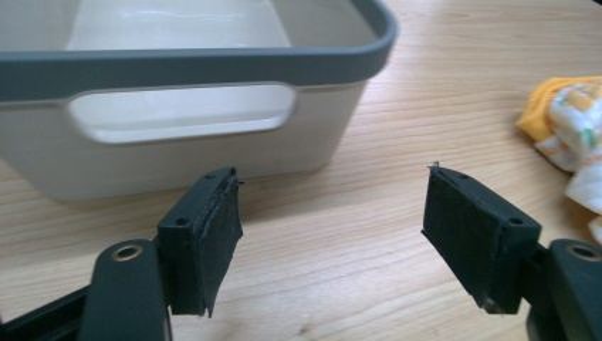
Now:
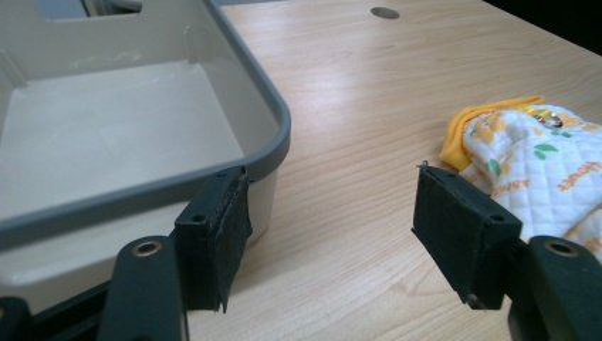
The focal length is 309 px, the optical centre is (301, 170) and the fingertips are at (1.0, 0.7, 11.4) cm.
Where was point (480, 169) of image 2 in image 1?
[565, 142]
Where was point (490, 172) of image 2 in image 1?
[581, 142]
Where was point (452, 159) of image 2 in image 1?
[531, 128]
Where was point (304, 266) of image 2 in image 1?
[367, 202]
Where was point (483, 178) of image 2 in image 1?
[566, 151]
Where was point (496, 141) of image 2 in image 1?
[594, 109]
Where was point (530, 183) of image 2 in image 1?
out of view
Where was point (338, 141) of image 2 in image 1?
[406, 93]
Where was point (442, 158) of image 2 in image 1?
[519, 125]
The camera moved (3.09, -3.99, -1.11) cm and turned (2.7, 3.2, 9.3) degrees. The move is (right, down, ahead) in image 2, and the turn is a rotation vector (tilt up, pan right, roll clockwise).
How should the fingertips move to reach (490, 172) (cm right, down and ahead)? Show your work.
In image 1: (581, 142)
Lens distortion: small
Corrected for the turn = (581, 142) rotated by (-2.7, -3.2, -9.3) degrees = (543, 116)
Parallax in y = 116 - 172 = -56 px
Pixels from centre = 116 - 170 = -54 px
Depth = (focal length * move down - pixels from centre * move ahead) / parallax = (309 * (-3.99) - (-54) * (-1.11)) / (-56) = (-1232.91 - 59.94) / (-56) = -1292.85 / (-56) = 23.1 cm
Right of the camera = (x - centre x) * depth / focal length = (490 - 301) * 23.1 / 309 = 14.1 cm
Down from the camera = (y - centre y) * depth / focal length = (172 - 170) * 23.1 / 309 = 0.1 cm
Offset = (right, down, depth) - fingertips = (14.1, 0.1, 23.1) - (1.0, 0.7, 11.4) = (13.1, -0.6, 11.7) cm
Would closing now pinch that exact spot? no
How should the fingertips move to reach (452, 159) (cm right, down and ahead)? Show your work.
In image 1: (531, 128)
Lens distortion: small
Corrected for the turn = (531, 128) rotated by (-2.7, -3.2, -9.3) degrees = (496, 110)
Parallax in y = 110 - 159 = -49 px
Pixels from centre = 110 - 170 = -60 px
Depth = (focal length * move down - pixels from centre * move ahead) / parallax = (309 * (-3.99) - (-60) * (-1.11)) / (-49) = (-1232.91 - 66.6) / (-49) = -1299.51 / (-49) = 26.5 cm
Right of the camera = (x - centre x) * depth / focal length = (452 - 301) * 26.5 / 309 = 12.9 cm
Down from the camera = (y - centre y) * depth / focal length = (159 - 170) * 26.5 / 309 = -0.9 cm
Offset = (right, down, depth) - fingertips = (12.9, -0.9, 26.5) - (1.0, 0.7, 11.4) = (11.9, -1.6, 15.1) cm
Would closing now pinch that exact spot? no
